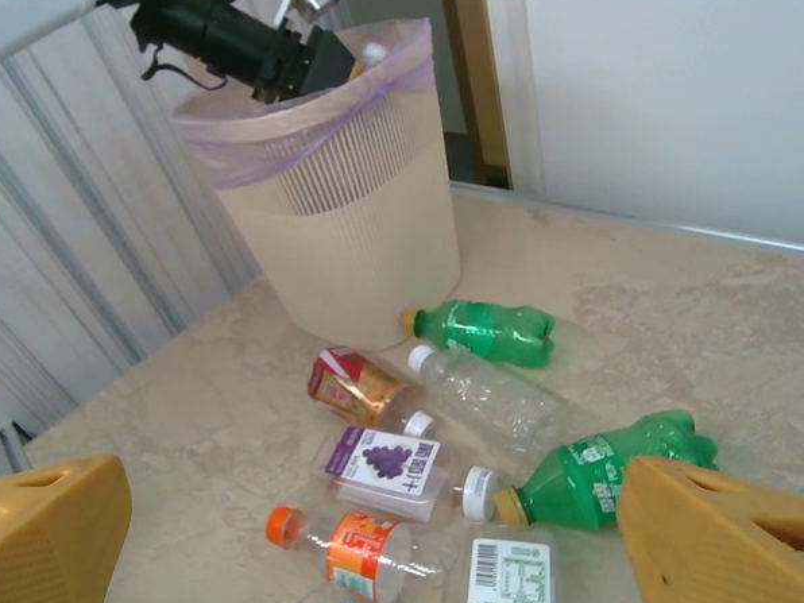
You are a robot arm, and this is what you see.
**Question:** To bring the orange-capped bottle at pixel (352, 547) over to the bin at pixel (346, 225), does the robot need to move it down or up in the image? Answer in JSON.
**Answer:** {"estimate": "up"}

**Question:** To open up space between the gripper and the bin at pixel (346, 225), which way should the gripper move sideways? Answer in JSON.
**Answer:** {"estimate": "right"}

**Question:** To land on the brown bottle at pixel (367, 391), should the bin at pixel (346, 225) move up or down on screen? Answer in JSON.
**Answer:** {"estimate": "down"}

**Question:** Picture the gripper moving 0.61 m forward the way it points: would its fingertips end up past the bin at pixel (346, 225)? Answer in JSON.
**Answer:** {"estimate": true}

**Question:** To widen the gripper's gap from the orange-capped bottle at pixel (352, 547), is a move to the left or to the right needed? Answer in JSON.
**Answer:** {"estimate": "right"}

